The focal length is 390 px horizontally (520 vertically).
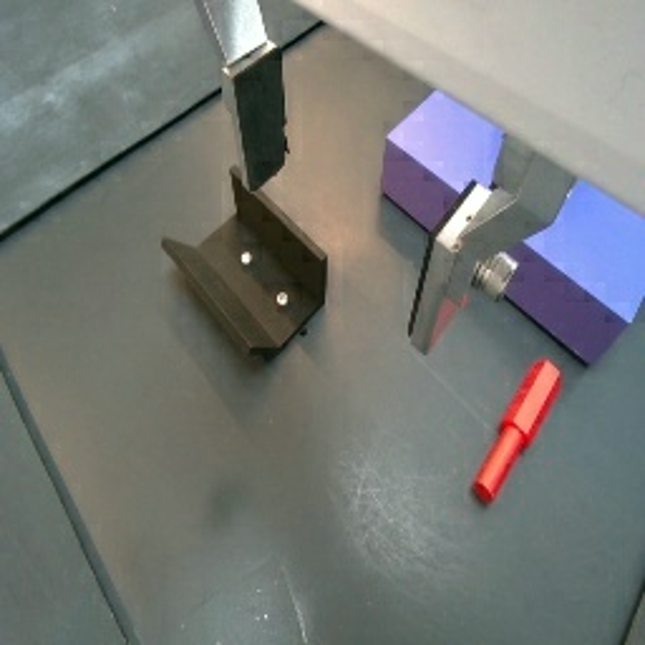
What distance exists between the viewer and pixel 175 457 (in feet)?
0.974

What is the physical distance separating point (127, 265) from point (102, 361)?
0.260 feet

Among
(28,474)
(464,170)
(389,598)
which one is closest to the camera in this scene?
(389,598)

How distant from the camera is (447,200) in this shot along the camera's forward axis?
355 millimetres

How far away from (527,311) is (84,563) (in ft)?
1.227

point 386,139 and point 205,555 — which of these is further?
point 386,139

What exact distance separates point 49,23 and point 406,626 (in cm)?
52.7

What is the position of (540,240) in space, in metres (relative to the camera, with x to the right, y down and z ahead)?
(0.183, -0.050, 0.318)

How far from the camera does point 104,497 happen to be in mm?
284

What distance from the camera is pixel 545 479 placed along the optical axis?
0.950 feet

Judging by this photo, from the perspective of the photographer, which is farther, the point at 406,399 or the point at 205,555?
the point at 406,399

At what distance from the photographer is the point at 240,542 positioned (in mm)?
272

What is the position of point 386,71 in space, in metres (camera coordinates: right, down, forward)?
(0.094, -0.247, 0.514)

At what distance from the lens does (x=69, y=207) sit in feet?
1.344

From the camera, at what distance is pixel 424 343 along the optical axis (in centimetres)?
13.1

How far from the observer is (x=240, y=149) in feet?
0.537

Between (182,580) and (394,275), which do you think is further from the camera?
(394,275)

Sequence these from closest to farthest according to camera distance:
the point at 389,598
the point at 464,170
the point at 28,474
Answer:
the point at 389,598 < the point at 28,474 < the point at 464,170

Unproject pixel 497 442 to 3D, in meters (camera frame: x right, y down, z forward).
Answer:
(0.135, 0.067, 0.290)

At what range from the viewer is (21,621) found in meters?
0.220

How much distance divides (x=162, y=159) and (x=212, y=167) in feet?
0.195

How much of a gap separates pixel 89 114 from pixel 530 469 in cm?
49.3

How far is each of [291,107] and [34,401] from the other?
35.8 centimetres
